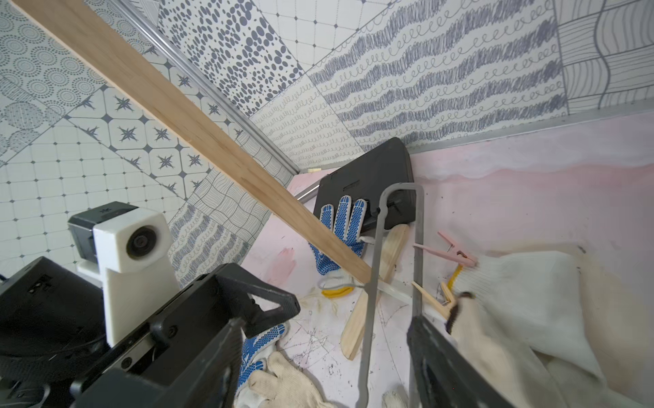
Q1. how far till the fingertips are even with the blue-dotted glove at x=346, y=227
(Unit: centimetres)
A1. 32.5 centimetres ahead.

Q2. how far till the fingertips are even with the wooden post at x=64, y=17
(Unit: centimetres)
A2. 10.5 centimetres ahead.

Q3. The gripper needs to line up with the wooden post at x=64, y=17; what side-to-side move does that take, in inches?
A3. That's 6.2 inches to the left.

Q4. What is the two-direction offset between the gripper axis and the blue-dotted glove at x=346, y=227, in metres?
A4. Go 0.042 metres to the right and 0.163 metres down.

